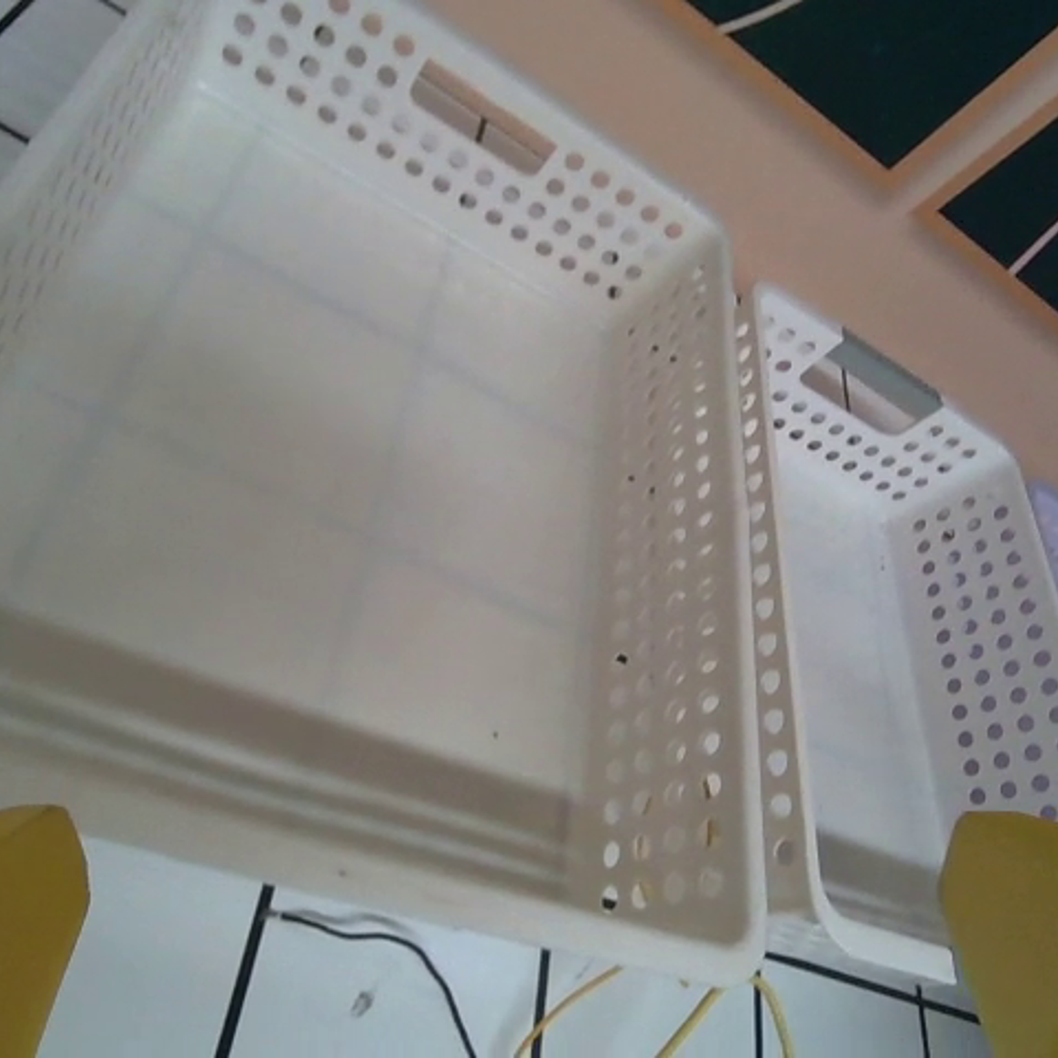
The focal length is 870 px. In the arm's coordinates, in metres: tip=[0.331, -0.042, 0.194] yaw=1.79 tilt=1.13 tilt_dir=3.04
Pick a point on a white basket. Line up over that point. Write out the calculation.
White basket: at (281, 490)
Going straight down, the gripper lands at: (114, 990)
Error right in the picture ≈ 0.019 m
Error up in the picture ≈ 0.161 m
Picture right, in the arm's axes = (cos(yaw), sin(yaw)) = (cos(1.79), sin(1.79)) = (-0.217, 0.976)
Picture up, in the arm's axes = (-sin(yaw), cos(yaw)) = (-0.976, -0.217)
Move = error right · picture right + error up · picture up = 0.019 · (-0.217, 0.976) + 0.161 · (-0.976, -0.217) = (-0.161, -0.016) m
Goal = tip + move = (0.331, -0.042) + (-0.161, -0.016) = (0.170, -0.058) m
Distance to move = √((-0.161)² + (-0.016)²) = 0.162 m
Lined up before moving (within 0.02 m)? 0.162 ≥ 0.02, so no
